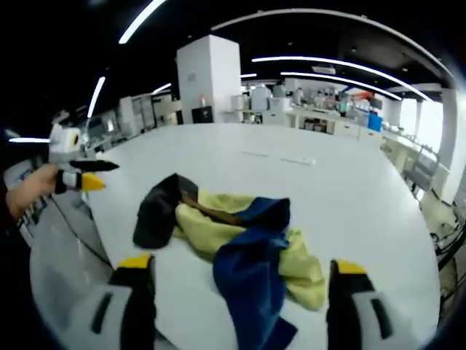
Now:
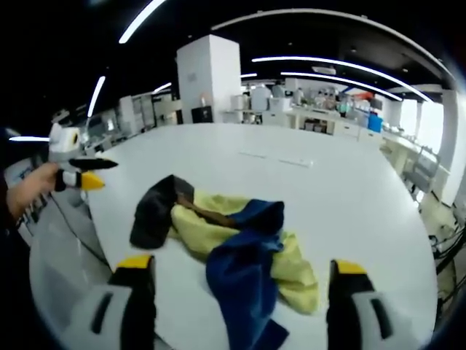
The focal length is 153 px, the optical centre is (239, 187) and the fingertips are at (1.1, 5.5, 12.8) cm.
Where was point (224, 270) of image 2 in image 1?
[232, 268]
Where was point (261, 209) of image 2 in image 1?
[266, 207]
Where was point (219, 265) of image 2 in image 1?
[226, 264]
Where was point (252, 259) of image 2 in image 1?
[259, 257]
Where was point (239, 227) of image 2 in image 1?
[245, 225]
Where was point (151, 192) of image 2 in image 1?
[155, 191]
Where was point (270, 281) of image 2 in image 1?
[278, 278]
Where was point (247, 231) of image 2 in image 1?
[254, 229]
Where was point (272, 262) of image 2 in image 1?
[279, 259]
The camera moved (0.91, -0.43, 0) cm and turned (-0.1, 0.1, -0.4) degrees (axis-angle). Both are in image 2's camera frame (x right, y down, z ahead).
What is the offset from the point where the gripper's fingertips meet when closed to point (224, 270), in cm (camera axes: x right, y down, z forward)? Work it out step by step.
Match in image 1: (232, 268)
Lens distortion: too large to triangulate
Depth ≈ 17.9 cm
Right of the camera ≈ -2.0 cm
Down from the camera ≈ 10.9 cm
Offset = (right, down, depth) - fingertips = (-2.0, 10.9, 17.9) - (1.1, 5.5, 12.8) = (-3.1, 5.4, 5.1) cm
Is that point where the fingertips would close? no
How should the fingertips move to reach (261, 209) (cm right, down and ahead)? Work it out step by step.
Match in image 1: (266, 207)
Lens distortion: small
With the camera's turn undone = (266, 207) rotated by (0.1, -0.1, 0.4) degrees = (266, 207)
Disparity in x = 266 - 261 = 5 px, too small to triangulate
Depth ≈ 24.0 cm
Right of the camera ≈ 3.5 cm
Down from the camera ≈ 3.6 cm
Offset = (right, down, depth) - fingertips = (3.5, 3.6, 24.0) - (1.1, 5.5, 12.8) = (2.4, -1.9, 11.2) cm
Is that point where the fingertips would close? no
